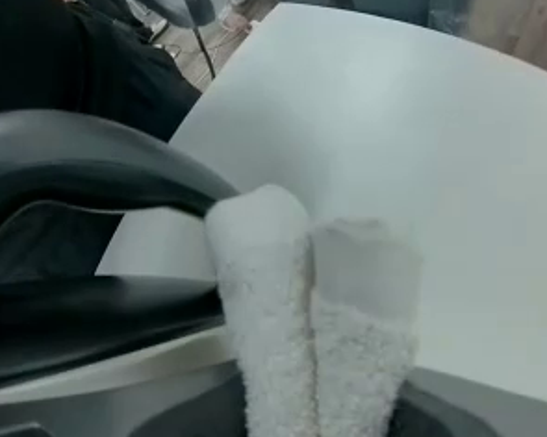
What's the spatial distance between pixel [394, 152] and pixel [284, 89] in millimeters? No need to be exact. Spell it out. one hundred twenty-seven millimetres
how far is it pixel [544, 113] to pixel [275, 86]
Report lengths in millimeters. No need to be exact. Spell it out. two hundred thirty-nine millimetres
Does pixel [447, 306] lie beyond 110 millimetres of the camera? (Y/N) Y
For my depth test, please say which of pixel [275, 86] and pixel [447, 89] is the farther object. pixel [275, 86]
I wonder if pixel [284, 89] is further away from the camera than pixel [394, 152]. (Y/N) Y
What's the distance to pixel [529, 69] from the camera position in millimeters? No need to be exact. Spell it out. one hundred fifty-three millimetres
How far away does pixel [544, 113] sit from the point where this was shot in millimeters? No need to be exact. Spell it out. one hundred forty-three millimetres
